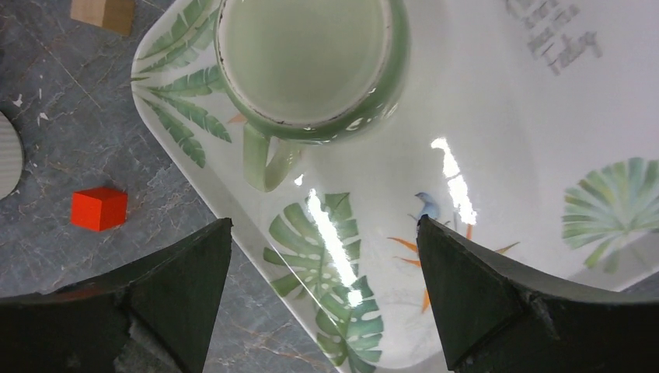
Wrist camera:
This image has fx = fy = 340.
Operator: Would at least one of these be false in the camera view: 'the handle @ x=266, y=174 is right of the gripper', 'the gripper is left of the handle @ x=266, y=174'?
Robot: yes
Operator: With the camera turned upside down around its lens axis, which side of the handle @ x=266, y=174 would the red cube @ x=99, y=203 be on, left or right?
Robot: right
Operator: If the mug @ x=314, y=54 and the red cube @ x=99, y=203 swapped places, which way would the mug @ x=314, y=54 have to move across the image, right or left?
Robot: left
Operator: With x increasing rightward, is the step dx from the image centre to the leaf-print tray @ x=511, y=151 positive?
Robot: yes
